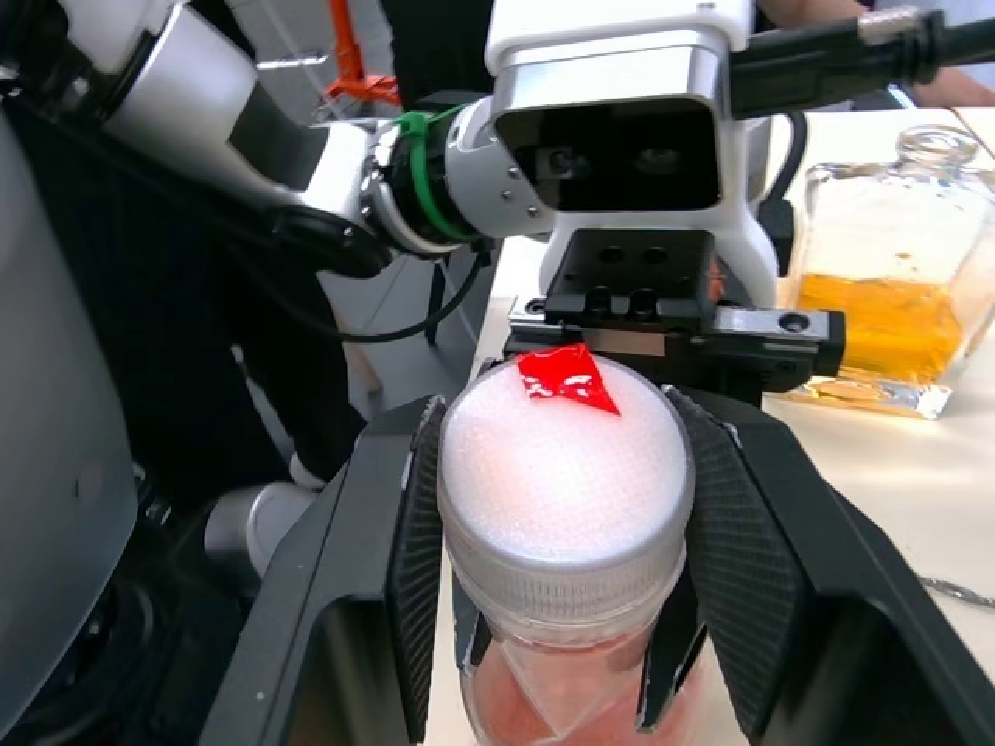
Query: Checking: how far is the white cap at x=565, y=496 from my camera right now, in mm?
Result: Around 80 millimeters
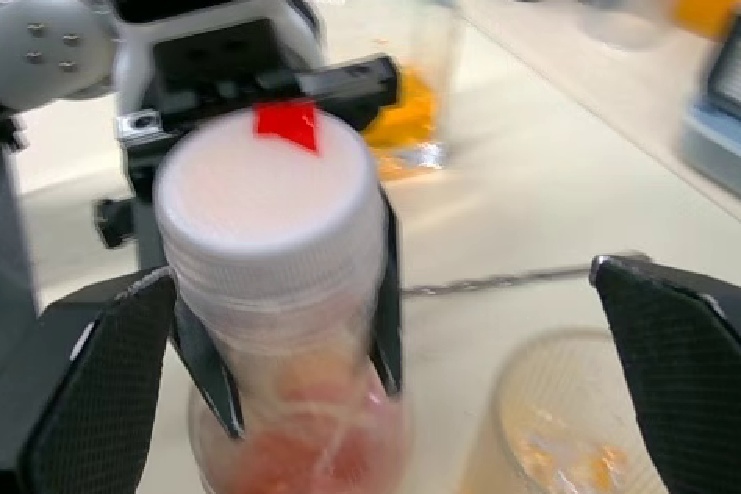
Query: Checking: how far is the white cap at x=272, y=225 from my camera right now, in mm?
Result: Around 94 millimeters
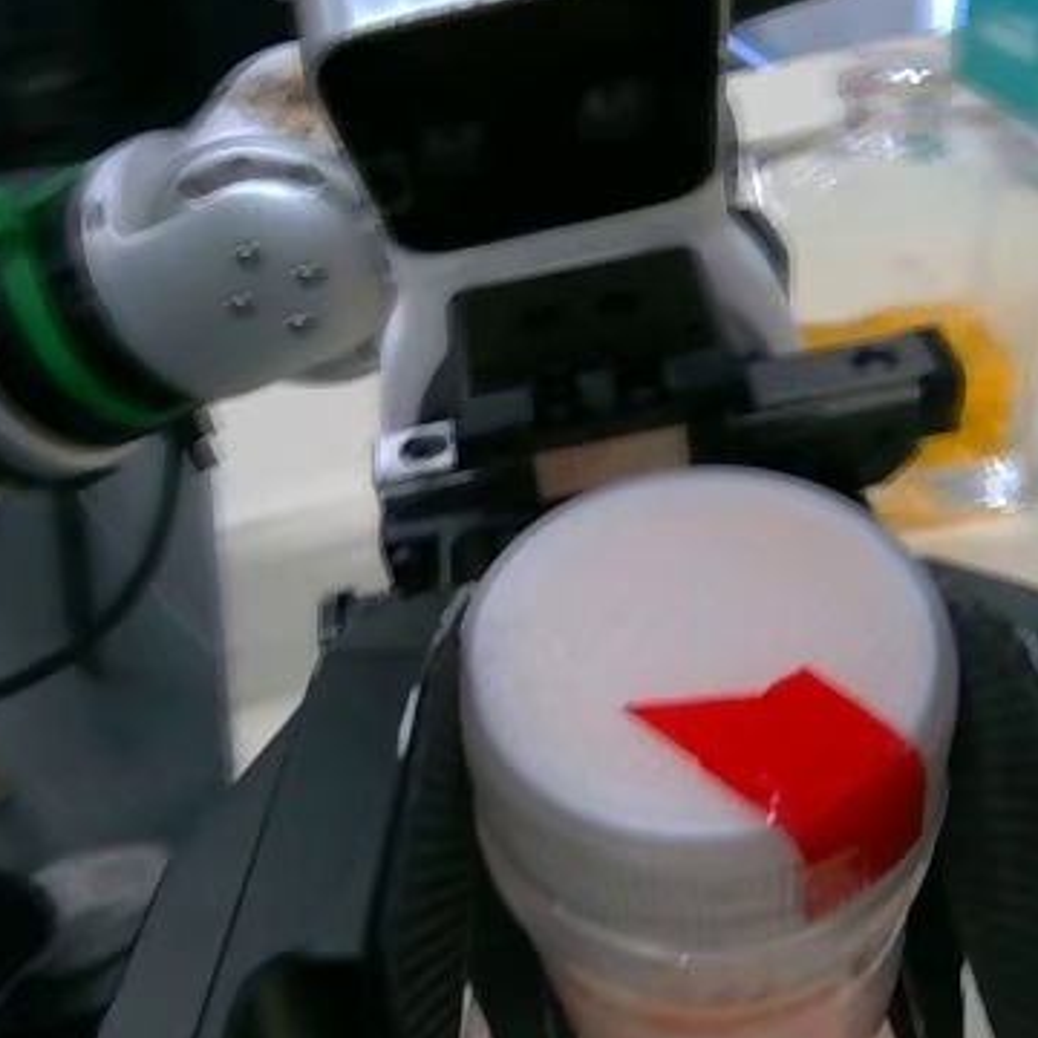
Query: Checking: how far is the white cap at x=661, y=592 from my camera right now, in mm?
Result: Around 88 millimeters
